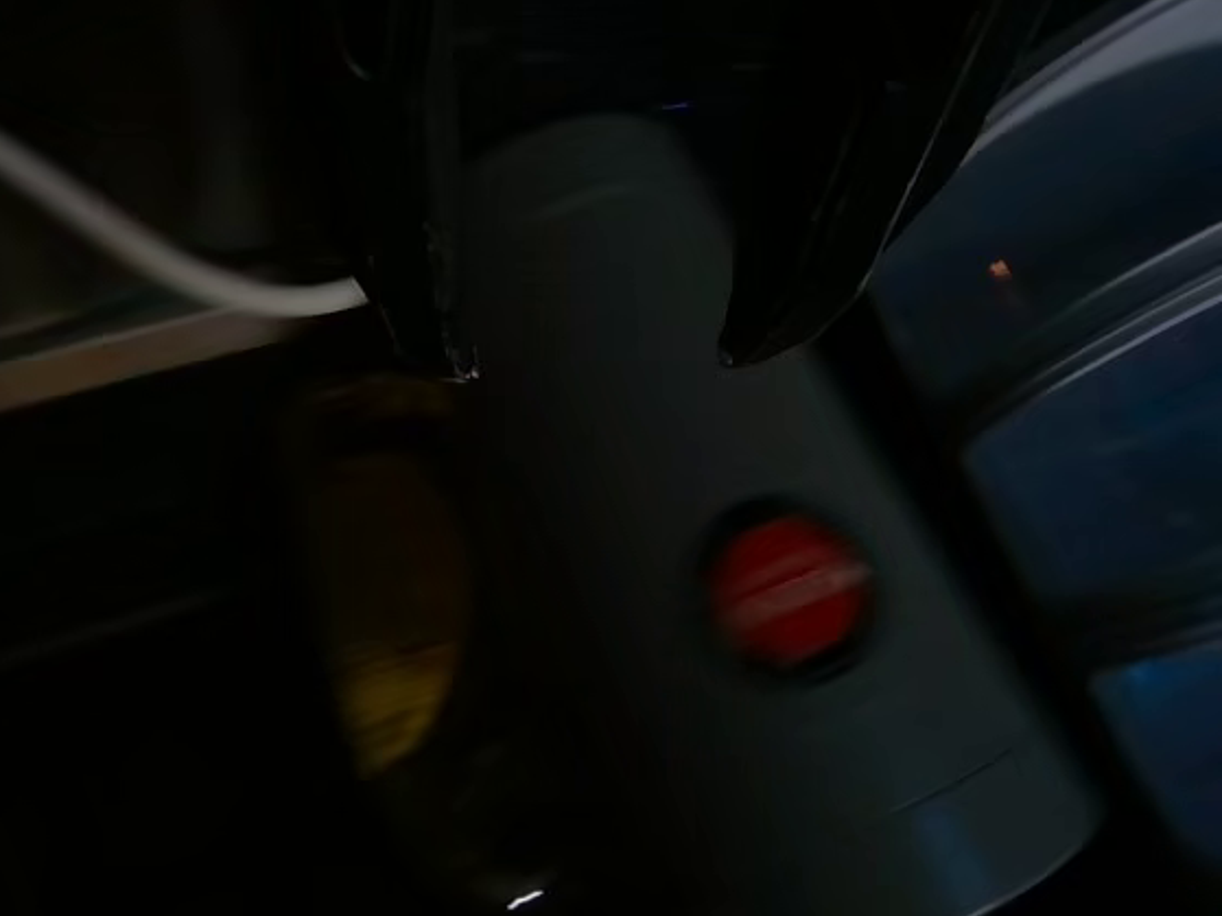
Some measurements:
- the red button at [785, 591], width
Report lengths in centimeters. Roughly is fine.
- 4 centimeters
